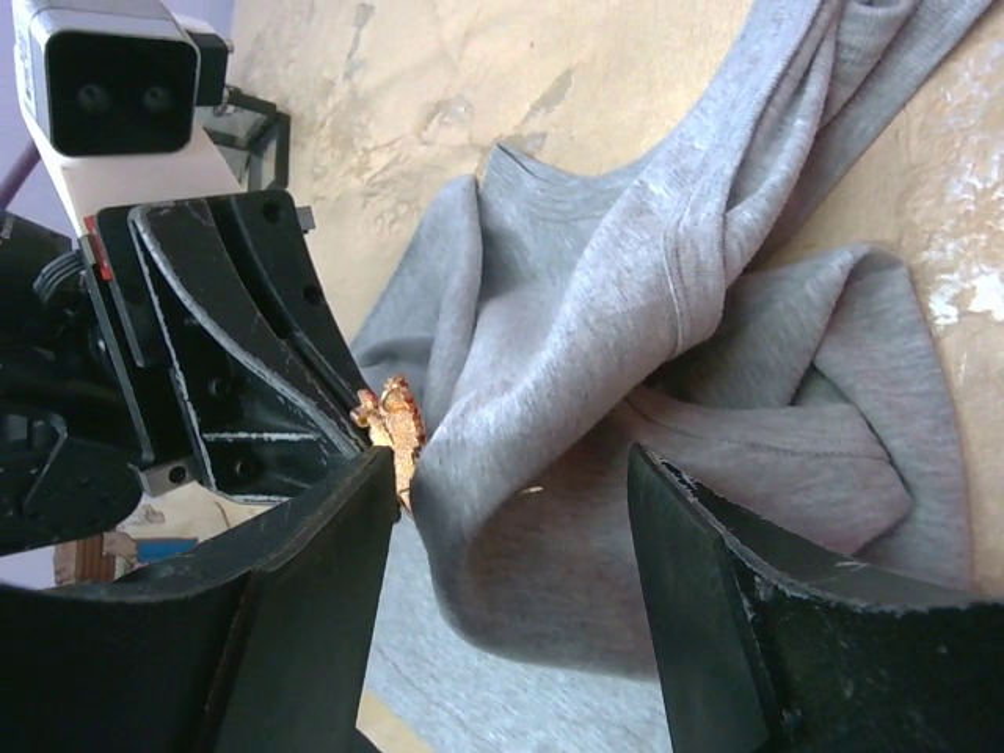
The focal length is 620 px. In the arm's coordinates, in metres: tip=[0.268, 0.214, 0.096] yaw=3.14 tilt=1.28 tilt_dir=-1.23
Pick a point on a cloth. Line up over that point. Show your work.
Cloth: pixel (622, 278)
Going straight down, the gripper lands at: (508, 460)
Offset right in the picture ≈ 0.019 m
Offset up in the picture ≈ 0.048 m
Picture right, in the arm's axes = (cos(yaw), sin(yaw)) = (cos(3.14), sin(3.14)) = (-1.000, 0.002)
Picture up, in the arm's axes = (-sin(yaw), cos(yaw)) = (-0.002, -1.000)
Move = offset right × picture right + offset up × picture up = 0.019 × (-1.000, 0.002) + 0.048 × (-0.002, -1.000) = (-0.019, -0.048) m
Goal = tip + move = (0.268, 0.214) + (-0.019, -0.048) = (0.249, 0.166) m
Distance to move = √((-0.019)² + (-0.048)²) = 0.052 m
Lined up before the move (within 0.02 m)? 0.052 ≥ 0.02, so no
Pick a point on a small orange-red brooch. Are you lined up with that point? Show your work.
Small orange-red brooch: pixel (392, 416)
Going straight down, the gripper lands at: (508, 460)
Offset right in the picture ≈ -0.031 m
Offset up in the picture ≈ 0.014 m
Picture right, in the arm's axes = (cos(yaw), sin(yaw)) = (cos(3.14), sin(3.14)) = (-1.000, 0.002)
Picture up, in the arm's axes = (-sin(yaw), cos(yaw)) = (-0.002, -1.000)
Move = offset right × picture right + offset up × picture up = -0.031 × (-1.000, 0.002) + 0.014 × (-0.002, -1.000) = (0.031, -0.014) m
Goal = tip + move = (0.268, 0.214) + (0.031, -0.014) = (0.299, 0.200) m
Distance to move = √(0.031² + (-0.014)²) = 0.034 m
Lined up (within 0.02 m)? 0.034 ≥ 0.02, so no
